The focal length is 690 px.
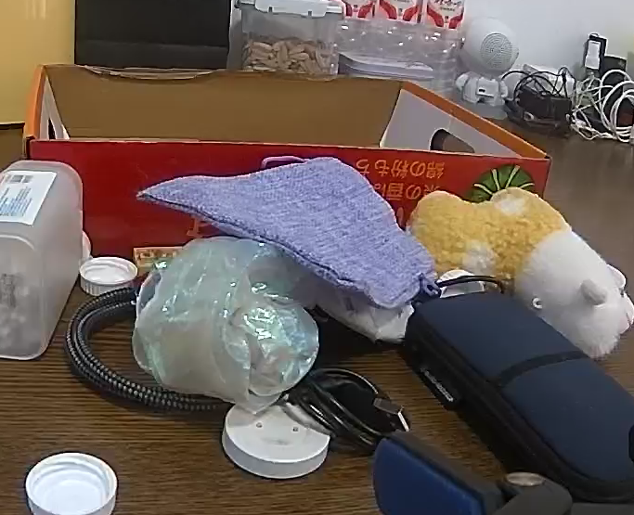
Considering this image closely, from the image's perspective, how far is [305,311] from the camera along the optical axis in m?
0.254

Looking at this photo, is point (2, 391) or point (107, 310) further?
point (107, 310)

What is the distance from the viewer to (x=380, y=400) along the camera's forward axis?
26.9 centimetres

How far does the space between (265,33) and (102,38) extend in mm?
180

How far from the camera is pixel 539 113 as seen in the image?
91.7cm

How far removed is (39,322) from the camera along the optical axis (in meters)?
0.271

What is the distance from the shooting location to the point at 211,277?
0.240m

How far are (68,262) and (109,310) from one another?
30mm

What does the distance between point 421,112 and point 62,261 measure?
0.384 metres

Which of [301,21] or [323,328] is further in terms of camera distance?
[301,21]

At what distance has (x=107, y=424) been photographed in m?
0.253

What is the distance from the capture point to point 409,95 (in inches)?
24.10

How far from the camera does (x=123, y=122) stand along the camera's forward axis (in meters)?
0.557

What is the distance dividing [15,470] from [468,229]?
257mm

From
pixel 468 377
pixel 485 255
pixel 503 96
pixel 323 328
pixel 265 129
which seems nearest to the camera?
pixel 468 377

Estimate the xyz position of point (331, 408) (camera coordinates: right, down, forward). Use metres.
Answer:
(0.007, 0.056, 0.255)

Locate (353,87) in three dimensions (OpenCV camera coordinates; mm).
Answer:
(36, -151, 613)

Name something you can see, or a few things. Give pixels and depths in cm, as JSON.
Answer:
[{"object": "white cap", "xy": [71, 491], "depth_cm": 20.6}]
